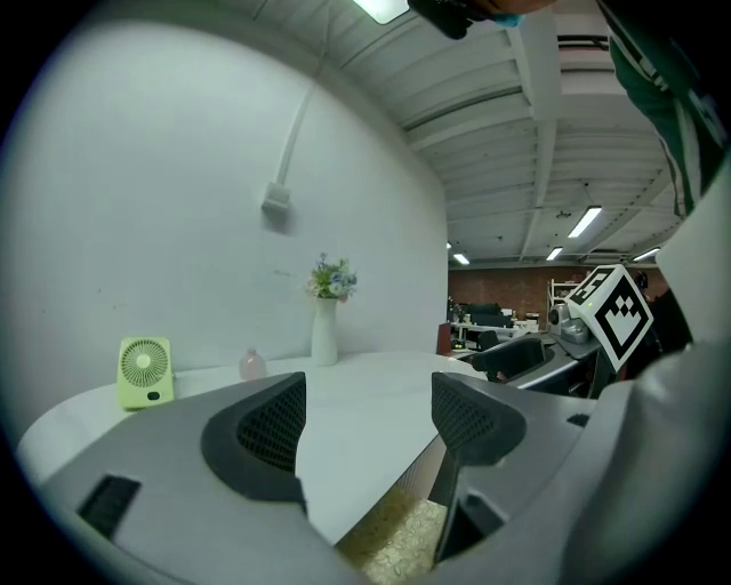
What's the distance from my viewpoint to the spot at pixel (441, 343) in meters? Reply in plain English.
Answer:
From the viewpoint of this photo, the spot at pixel (441, 343) is 1.81 metres away.
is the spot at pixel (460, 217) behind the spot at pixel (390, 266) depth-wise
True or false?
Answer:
true
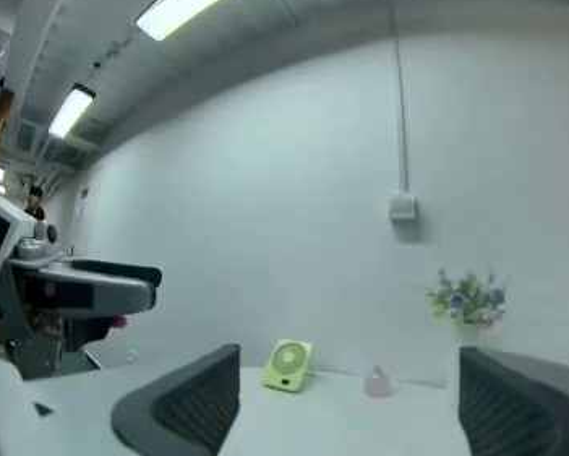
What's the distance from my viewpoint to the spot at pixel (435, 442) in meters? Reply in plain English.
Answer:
From the viewpoint of this photo, the spot at pixel (435, 442) is 0.34 metres away.
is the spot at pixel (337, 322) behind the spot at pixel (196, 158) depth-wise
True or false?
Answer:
false
